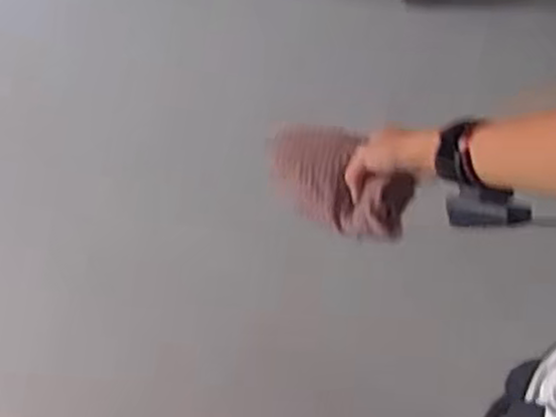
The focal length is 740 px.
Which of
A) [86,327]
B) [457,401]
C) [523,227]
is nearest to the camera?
[523,227]

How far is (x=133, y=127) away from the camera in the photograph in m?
1.950

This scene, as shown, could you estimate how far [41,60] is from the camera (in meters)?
1.920

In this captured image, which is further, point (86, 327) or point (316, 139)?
point (86, 327)

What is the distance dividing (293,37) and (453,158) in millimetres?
1313

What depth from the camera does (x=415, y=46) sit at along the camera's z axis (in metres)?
1.903

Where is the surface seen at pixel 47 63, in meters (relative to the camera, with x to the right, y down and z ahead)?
(-0.591, -0.372, 1.920)

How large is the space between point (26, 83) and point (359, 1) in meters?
0.868

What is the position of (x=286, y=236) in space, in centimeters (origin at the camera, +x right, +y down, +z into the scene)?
(2.1, 6.8, 182.4)

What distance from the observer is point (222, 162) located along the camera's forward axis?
1.964 meters

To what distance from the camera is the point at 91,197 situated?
6.283 feet

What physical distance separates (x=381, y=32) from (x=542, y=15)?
1.327ft

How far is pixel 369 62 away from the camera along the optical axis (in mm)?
1908

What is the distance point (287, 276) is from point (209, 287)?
0.195m

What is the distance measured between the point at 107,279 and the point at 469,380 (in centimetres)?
111.7

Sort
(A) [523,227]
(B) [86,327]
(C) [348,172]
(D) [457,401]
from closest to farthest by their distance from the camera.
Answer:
(A) [523,227] < (C) [348,172] < (D) [457,401] < (B) [86,327]

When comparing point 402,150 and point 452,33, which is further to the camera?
point 452,33

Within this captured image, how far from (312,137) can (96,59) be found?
1.308 metres

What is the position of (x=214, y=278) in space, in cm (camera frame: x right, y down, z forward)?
(-15.8, 17.3, 184.1)

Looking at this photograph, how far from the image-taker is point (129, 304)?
6.012ft

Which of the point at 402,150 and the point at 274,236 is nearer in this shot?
the point at 402,150

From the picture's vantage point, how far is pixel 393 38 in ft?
6.189

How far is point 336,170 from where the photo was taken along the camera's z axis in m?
0.741
